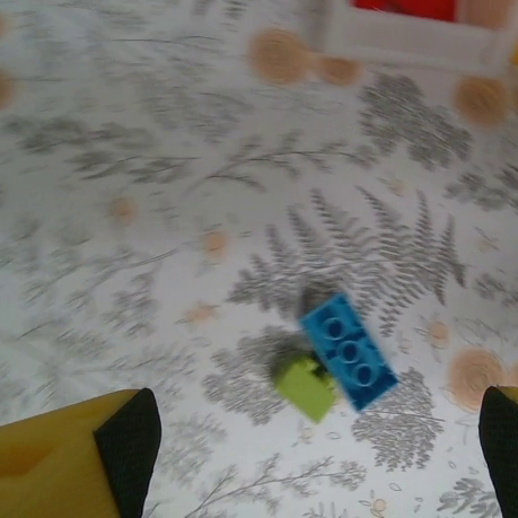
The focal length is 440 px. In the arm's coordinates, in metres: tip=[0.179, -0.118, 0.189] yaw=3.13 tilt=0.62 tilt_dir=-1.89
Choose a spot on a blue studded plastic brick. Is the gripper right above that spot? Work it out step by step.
Blue studded plastic brick: pixel (348, 353)
Going straight down, the gripper lands at: (255, 343)
Offset right in the picture: about 0.052 m
Offset up in the picture: about -0.005 m
Picture right, in the arm's axes = (cos(yaw), sin(yaw)) = (cos(3.13), sin(3.13)) = (-1.000, 0.012)
Picture up, in the arm's axes = (-sin(yaw), cos(yaw)) = (-0.012, -1.000)
Move = offset right * picture right + offset up * picture up = 0.052 * (-1.000, 0.012) + (-0.005) * (-0.012, -1.000) = (-0.052, 0.006) m
Goal = tip + move = (0.179, -0.118) + (-0.052, 0.006) = (0.127, -0.112) m
Distance to move = sqrt((-0.052)^2 + 0.006^2) = 0.052 m
Lined up (within 0.02 m)? 0.052 >= 0.02, so no
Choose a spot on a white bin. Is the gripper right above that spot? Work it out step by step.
White bin: pixel (495, 5)
Going straight down, the gripper lands at: (255, 343)
Offset right in the picture: about 0.146 m
Offset up in the picture: about 0.208 m
Picture right, in the arm's axes = (cos(yaw), sin(yaw)) = (cos(3.13), sin(3.13)) = (-1.000, 0.012)
Picture up, in the arm's axes = (-sin(yaw), cos(yaw)) = (-0.012, -1.000)
Move = offset right * picture right + offset up * picture up = 0.146 * (-1.000, 0.012) + 0.208 * (-0.012, -1.000) = (-0.148, -0.206) m
Goal = tip + move = (0.179, -0.118) + (-0.148, -0.206) = (0.031, -0.324) m
Distance to move = sqrt((-0.148)^2 + (-0.206)^2) = 0.254 m
Lined up (within 0.02 m)? 0.254 >= 0.02, so no
